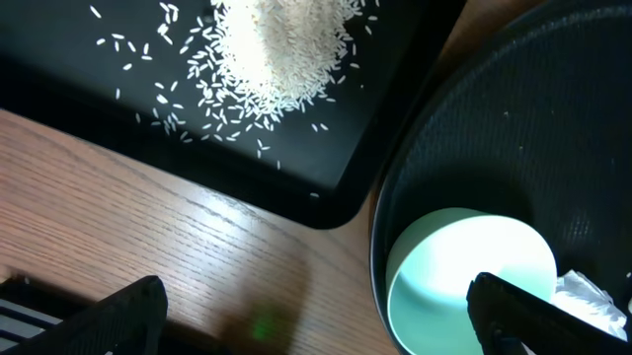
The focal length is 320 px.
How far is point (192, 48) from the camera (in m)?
0.208
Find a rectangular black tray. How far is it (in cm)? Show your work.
Pixel: (59, 68)
Endpoints: (22, 114), (404, 114)
Apparent span = 404 - 22 = 382 px
Physical span: about 22.3 cm
Distance from the camera = focal length * physical span / apparent span = 320 * 22.3 / 382 = 18.7 cm
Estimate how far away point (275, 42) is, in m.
0.209
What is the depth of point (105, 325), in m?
0.069
